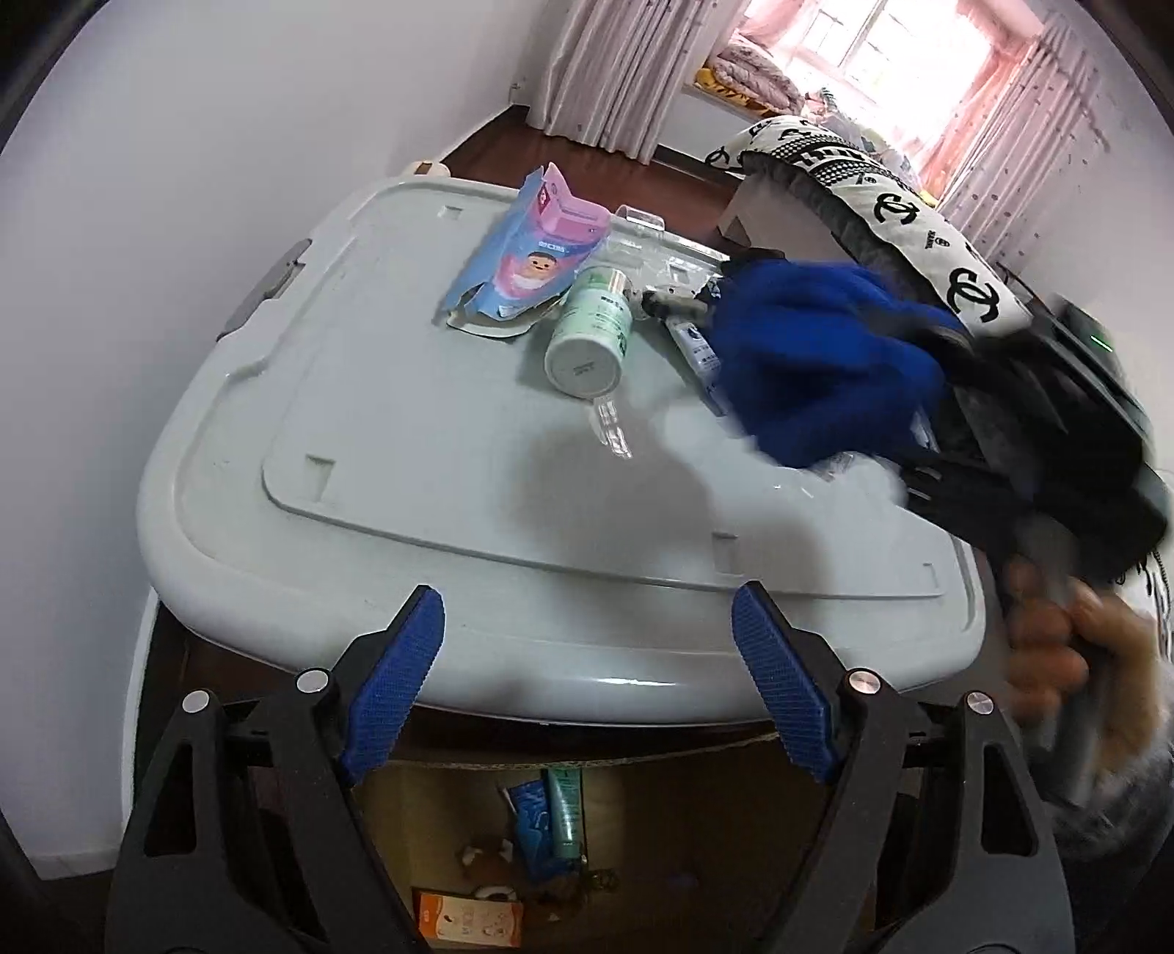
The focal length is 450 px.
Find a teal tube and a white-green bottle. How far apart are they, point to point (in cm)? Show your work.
Teal tube: at (566, 808), depth ≈ 40.5 cm
White-green bottle: at (591, 338), depth ≈ 25.5 cm
Difference across the image ≈ 45.1 cm
Depth difference = 40.5 - 25.5 = 15.0 cm
Total distance = √(difference across the image² + depth difference²) = √(45.1² + 15.0²) = 47.5 cm
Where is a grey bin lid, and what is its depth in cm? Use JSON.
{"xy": [441, 456], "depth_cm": 22.3}
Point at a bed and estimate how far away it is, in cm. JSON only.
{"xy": [918, 213], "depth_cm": 54.8}
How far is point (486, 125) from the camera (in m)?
1.264
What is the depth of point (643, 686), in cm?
18.8
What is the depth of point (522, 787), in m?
0.411
